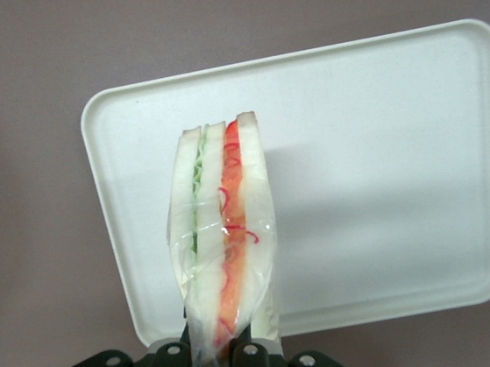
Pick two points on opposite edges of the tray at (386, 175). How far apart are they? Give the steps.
Physical size ≈ 27.2 cm
Opposite edges: (285, 55), (337, 326)
Size in pixels = √((337 − 285)² + (326 − 55)²) = 276 px
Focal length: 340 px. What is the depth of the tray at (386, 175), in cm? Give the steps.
Distance = focal length × physical size ÷ size in pixels = 340 × 27.2 ÷ 276 = 33.5 cm
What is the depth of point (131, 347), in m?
0.36
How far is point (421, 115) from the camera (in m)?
0.32
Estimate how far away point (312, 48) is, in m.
0.30
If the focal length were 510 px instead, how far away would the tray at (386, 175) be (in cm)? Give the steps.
Distance = focal length × physical size ÷ size in pixels = 510 × 27.2 ÷ 276 = 50.3 cm
